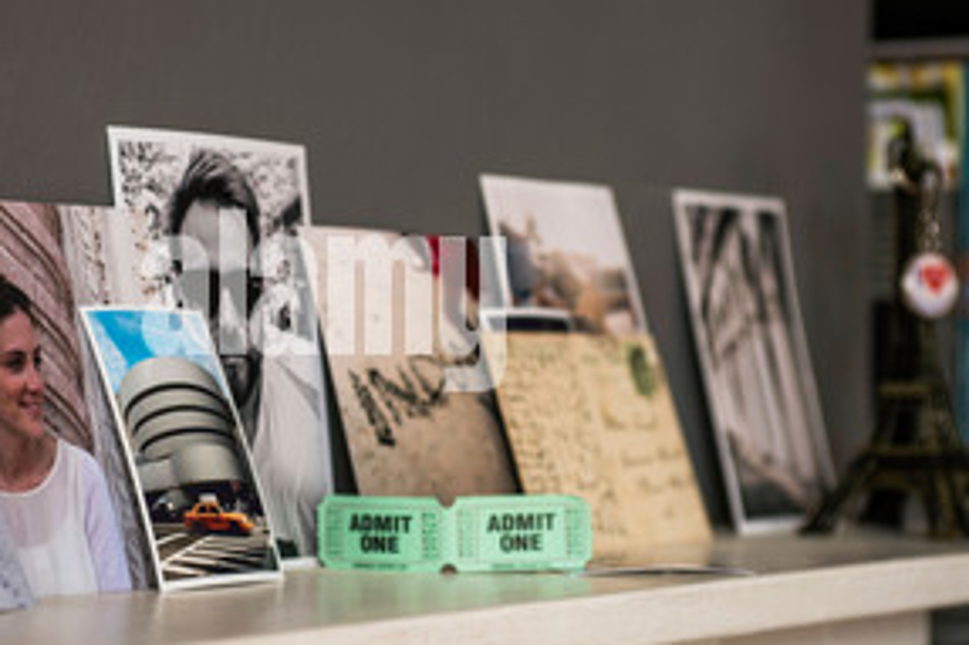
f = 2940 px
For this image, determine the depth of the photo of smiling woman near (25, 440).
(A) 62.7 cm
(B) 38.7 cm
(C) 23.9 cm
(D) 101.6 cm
D

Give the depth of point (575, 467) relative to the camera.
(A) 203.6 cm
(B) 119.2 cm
B

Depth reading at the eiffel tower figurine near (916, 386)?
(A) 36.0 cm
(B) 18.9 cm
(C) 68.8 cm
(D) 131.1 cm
D

